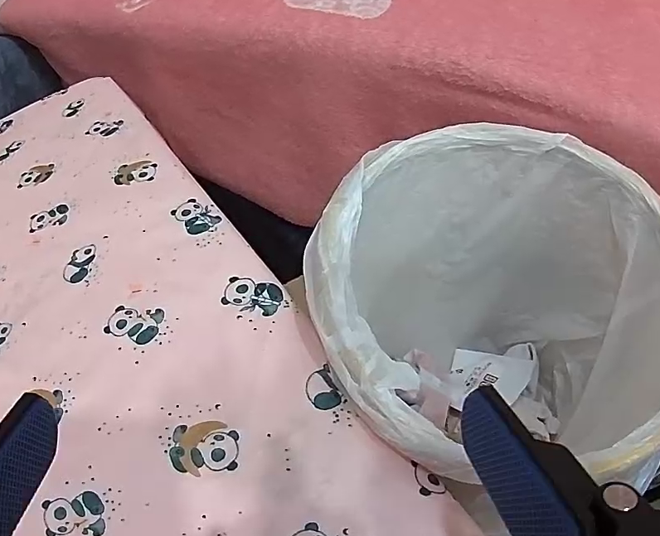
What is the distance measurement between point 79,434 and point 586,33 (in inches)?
19.50

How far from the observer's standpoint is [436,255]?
0.415m

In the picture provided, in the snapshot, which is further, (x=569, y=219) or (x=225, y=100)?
(x=225, y=100)

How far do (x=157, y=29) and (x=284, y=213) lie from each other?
247 millimetres

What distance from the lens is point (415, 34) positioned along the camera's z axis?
1.269 feet

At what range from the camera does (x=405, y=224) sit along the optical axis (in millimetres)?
373

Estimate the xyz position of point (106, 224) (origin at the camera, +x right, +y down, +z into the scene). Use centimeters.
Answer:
(-15.2, -2.9, 32.5)

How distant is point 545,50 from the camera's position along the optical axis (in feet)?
1.204

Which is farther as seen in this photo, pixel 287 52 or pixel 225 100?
pixel 225 100

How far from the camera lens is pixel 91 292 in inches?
11.36

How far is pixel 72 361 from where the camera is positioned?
25.7cm

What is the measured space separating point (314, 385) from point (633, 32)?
17.09 inches

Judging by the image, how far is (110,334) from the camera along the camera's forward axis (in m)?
0.268

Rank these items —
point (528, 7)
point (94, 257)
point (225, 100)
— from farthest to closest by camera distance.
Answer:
point (225, 100), point (528, 7), point (94, 257)

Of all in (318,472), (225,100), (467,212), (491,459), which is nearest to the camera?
(491,459)

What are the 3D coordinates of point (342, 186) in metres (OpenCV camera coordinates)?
(0.008, -0.048, 0.303)

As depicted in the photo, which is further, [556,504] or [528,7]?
[528,7]

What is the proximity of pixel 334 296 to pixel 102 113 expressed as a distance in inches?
12.35

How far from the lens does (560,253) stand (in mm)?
377

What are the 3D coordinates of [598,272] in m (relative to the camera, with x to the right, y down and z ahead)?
(0.206, 0.005, 0.353)

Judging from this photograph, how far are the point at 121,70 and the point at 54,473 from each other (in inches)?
19.68

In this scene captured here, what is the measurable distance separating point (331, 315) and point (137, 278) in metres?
0.128

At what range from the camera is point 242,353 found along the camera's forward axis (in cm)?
25.7
